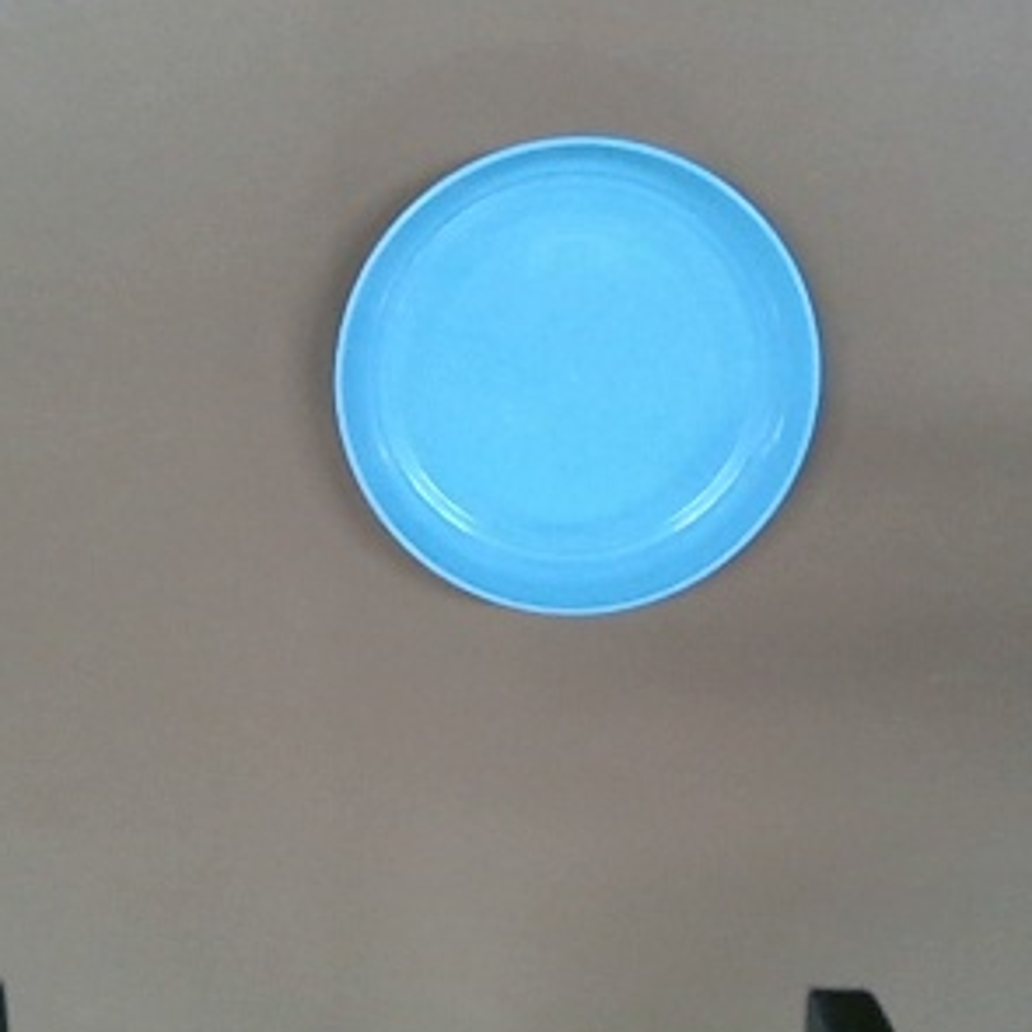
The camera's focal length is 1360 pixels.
Prompt: How far away from the viewer does the blue plate near (582, 337) sit?
[A] 33 inches
[B] 15 inches
[C] 50 inches
[D] 22 inches
Response: [D]

Prompt: Do you know how wide the blue plate near (582, 337) is?
[A] 8 inches
[B] 12 inches
[C] 19 inches
[D] 31 inches
Response: [A]

